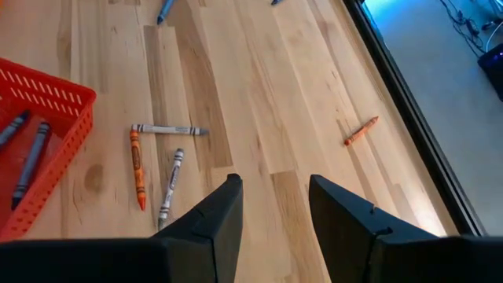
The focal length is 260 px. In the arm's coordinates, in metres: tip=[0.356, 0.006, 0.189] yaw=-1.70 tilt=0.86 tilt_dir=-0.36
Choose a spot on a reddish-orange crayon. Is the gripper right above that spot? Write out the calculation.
Reddish-orange crayon: at (134, 134)
Spot straight below the gripper: (219, 237)
Offset right in the picture ≈ -0.108 m
Offset up in the picture ≈ 0.106 m
Picture right, in the arm's axes = (cos(yaw), sin(yaw)) = (cos(-1.70), sin(-1.70)) = (-0.129, -0.992)
Picture up, in the arm's axes = (-sin(yaw), cos(yaw)) = (0.992, -0.129)
Move = offset right × picture right + offset up × picture up = -0.108 × (-0.129, -0.992) + 0.106 × (0.992, -0.129) = (0.119, 0.093) m
Target = tip + move = (0.356, 0.006) + (0.119, 0.093) = (0.475, 0.099) m
Distance to move = √(0.119² + 0.093²) = 0.151 m
Lined up (within 0.02 m)? 0.151 ≥ 0.02, so no
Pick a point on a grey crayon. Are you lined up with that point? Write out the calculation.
Grey crayon: at (44, 128)
Spot straight below the gripper: (219, 237)
Offset right in the picture ≈ -0.196 m
Offset up in the picture ≈ 0.100 m
Picture right, in the arm's axes = (cos(yaw), sin(yaw)) = (cos(-1.70), sin(-1.70)) = (-0.129, -0.992)
Picture up, in the arm's axes = (-sin(yaw), cos(yaw)) = (0.992, -0.129)
Move = offset right × picture right + offset up × picture up = -0.196 × (-0.129, -0.992) + 0.100 × (0.992, -0.129) = (0.124, 0.182) m
Target = tip + move = (0.356, 0.006) + (0.124, 0.182) = (0.480, 0.188) m
Distance to move = √(0.124² + 0.182²) = 0.220 m
Lined up (within 0.02 m)? 0.220 ≥ 0.02, so no
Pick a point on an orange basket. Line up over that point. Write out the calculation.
Orange basket: at (58, 101)
Spot straight below the gripper: (219, 237)
Offset right in the picture ≈ -0.184 m
Offset up in the picture ≈ 0.124 m
Picture right, in the arm's axes = (cos(yaw), sin(yaw)) = (cos(-1.70), sin(-1.70)) = (-0.129, -0.992)
Picture up, in the arm's axes = (-sin(yaw), cos(yaw)) = (0.992, -0.129)
Move = offset right × picture right + offset up × picture up = -0.184 × (-0.129, -0.992) + 0.124 × (0.992, -0.129) = (0.147, 0.167) m
Target = tip + move = (0.356, 0.006) + (0.147, 0.167) = (0.503, 0.173) m
Distance to move = √(0.147² + 0.167²) = 0.222 m
Lined up to begin with (within 0.02 m)? 0.222 ≥ 0.02, so no
